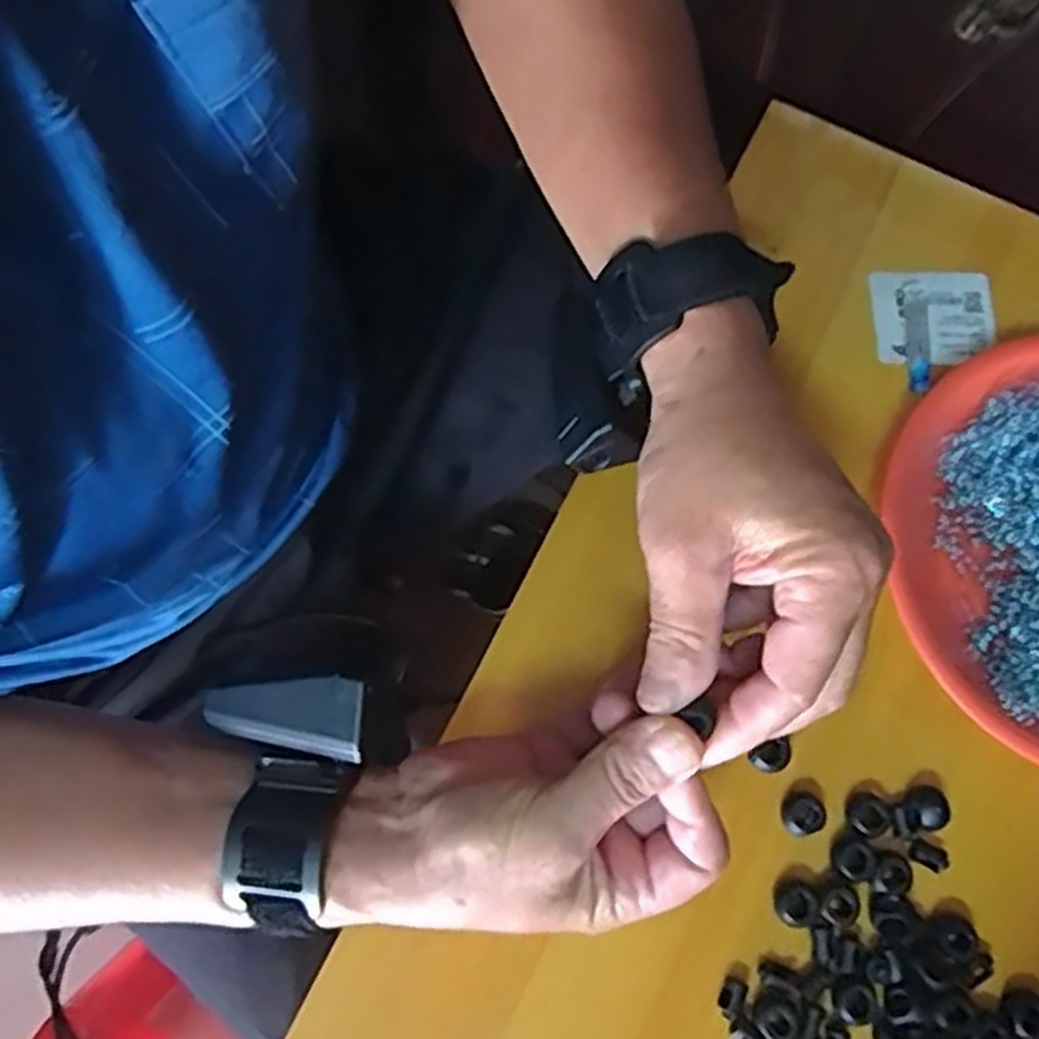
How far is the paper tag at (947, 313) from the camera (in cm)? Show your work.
Opposite edges: (871, 318), (995, 318)
True size ≈ 6.0 cm
Size in pixels = 995 - 871 = 124 px
Focal length ≈ 900 px
Depth = focal length · true size / size in pixels = 900 · 6.0 / 124 = 43.5 cm
